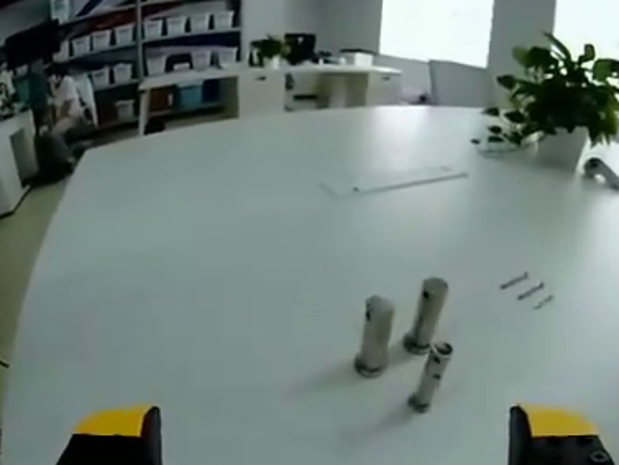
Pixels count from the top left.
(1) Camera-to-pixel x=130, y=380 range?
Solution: approximately 9.1 inches
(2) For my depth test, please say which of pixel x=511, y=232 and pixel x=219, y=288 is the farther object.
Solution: pixel x=511, y=232
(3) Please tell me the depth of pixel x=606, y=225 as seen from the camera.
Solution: approximately 18.4 inches
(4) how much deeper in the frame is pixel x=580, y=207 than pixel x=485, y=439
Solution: approximately 13.3 inches
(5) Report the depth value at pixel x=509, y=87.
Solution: approximately 29.4 inches
